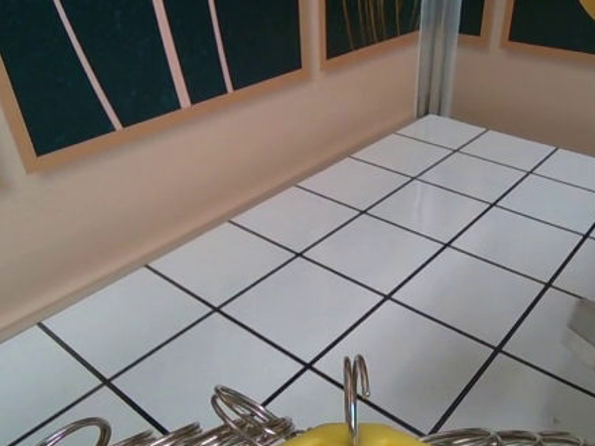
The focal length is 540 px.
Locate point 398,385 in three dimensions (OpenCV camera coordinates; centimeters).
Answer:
(7.0, 11.3, 36.3)

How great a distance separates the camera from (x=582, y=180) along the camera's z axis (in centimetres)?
60.9

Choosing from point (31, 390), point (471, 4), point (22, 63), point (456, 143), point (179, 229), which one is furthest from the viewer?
point (471, 4)

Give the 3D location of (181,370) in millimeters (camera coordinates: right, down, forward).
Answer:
(-83, 106, 389)

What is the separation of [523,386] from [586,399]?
41mm

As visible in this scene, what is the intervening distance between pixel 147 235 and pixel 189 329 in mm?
151

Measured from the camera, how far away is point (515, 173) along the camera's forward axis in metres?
0.63

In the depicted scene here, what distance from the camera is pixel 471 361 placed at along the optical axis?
1.241 feet

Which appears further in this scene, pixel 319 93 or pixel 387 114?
pixel 387 114

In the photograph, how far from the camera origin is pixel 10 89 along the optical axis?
41.5 cm

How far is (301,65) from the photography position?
0.63 meters

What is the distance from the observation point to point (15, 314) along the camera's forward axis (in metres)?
0.46

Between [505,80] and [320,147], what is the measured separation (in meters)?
0.30

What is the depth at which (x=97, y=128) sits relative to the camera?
47.2cm

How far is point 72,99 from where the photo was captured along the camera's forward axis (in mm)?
450

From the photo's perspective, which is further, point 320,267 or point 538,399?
point 320,267

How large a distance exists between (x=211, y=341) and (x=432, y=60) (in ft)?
1.91

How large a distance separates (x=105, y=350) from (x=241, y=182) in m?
0.26

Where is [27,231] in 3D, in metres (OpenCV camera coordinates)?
(-0.218, 0.008, 0.455)

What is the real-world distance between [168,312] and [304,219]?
176 millimetres

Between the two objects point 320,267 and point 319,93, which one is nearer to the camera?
point 320,267

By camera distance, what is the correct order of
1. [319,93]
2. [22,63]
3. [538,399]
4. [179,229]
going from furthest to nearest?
[319,93], [179,229], [22,63], [538,399]

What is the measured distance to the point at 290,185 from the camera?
63.6 centimetres
